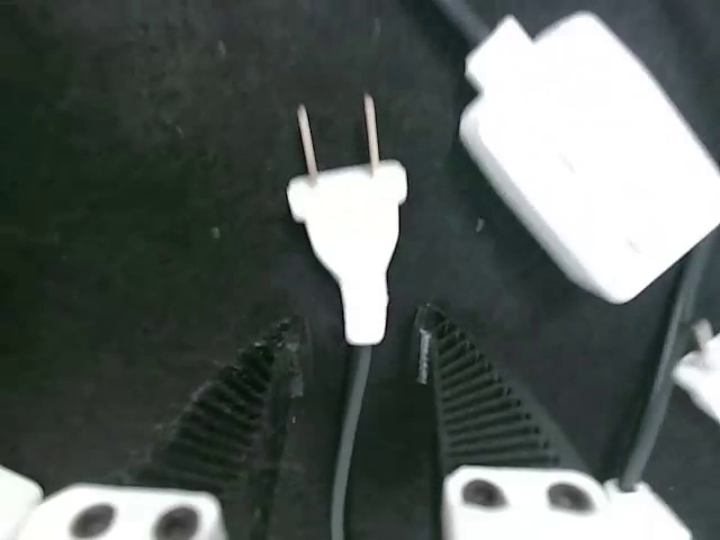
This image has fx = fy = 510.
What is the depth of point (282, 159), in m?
0.109
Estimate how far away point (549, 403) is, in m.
0.134
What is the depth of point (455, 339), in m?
0.112
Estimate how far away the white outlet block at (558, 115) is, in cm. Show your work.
True size ≈ 5.6 cm
Edges: (490, 33), (678, 259)
Size in the image = sqrt((678 - 490)^2 + (259 - 33)^2) = 294 px
Distance from the camera = focal length * true size / size in the image = 510 * 5.6 / 294 = 9.7 cm
